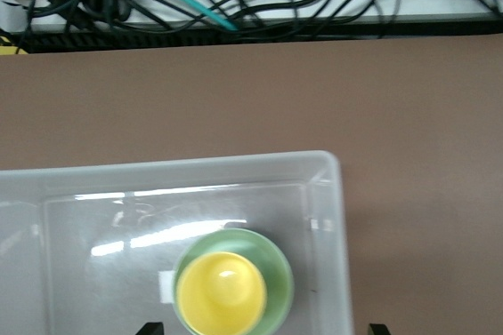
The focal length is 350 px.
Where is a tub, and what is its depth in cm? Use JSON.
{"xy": [337, 228], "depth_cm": 30.6}
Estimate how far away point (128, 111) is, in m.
0.391
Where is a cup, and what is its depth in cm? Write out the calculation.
Position in the image: (222, 295)
Edges: (176, 295), (265, 295)
Span in the image = 265 - 176 = 89 px
Real span ≈ 8.0 cm
Depth = focal length × real span / span in the image = 350 × 8.0 / 89 = 31.5 cm
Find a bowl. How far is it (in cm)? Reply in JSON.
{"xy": [278, 282], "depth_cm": 34.8}
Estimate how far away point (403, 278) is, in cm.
40.9
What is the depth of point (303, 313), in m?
0.398
